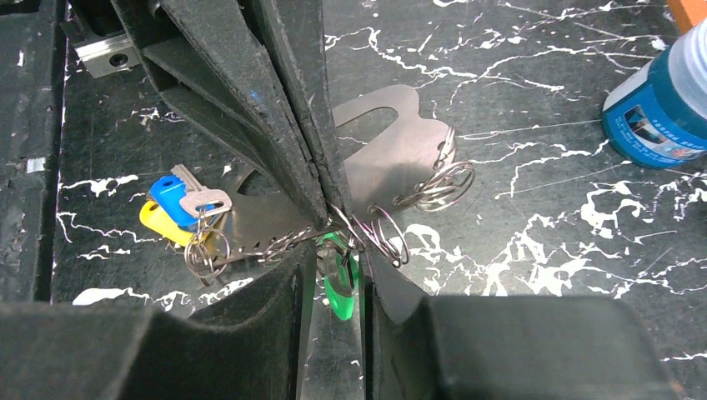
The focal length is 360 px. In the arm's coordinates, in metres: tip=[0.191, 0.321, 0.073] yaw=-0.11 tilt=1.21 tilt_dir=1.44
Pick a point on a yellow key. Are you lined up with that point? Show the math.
Yellow key: at (155, 220)
Spot straight below the gripper: (334, 269)
Gap right in the picture ≈ -0.095 m
Gap up in the picture ≈ 0.023 m
Picture right, in the arm's axes = (cos(yaw), sin(yaw)) = (cos(-0.11), sin(-0.11)) = (0.994, -0.110)
Picture up, in the arm's axes = (-sin(yaw), cos(yaw)) = (0.110, 0.994)
Move = gap right · picture right + gap up · picture up = -0.095 · (0.994, -0.110) + 0.023 · (0.110, 0.994) = (-0.092, 0.033) m
New position = tip + move = (0.191, 0.321) + (-0.092, 0.033) = (0.099, 0.354) m
Length of the move = √((-0.092)² + 0.033²) = 0.098 m
Lined up (within 0.02 m)? 0.098 ≥ 0.02, so no
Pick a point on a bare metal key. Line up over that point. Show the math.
Bare metal key: at (202, 196)
Spot straight below the gripper: (334, 269)
Gap right in the picture ≈ -0.069 m
Gap up in the picture ≈ 0.035 m
Picture right, in the arm's axes = (cos(yaw), sin(yaw)) = (cos(-0.11), sin(-0.11)) = (0.994, -0.110)
Picture up, in the arm's axes = (-sin(yaw), cos(yaw)) = (0.110, 0.994)
Move = gap right · picture right + gap up · picture up = -0.069 · (0.994, -0.110) + 0.035 · (0.110, 0.994) = (-0.065, 0.042) m
New position = tip + move = (0.191, 0.321) + (-0.065, 0.042) = (0.126, 0.363) m
Length of the move = √((-0.065)² + 0.042²) = 0.077 m
Lined up before moving (within 0.02 m)? 0.077 ≥ 0.02, so no
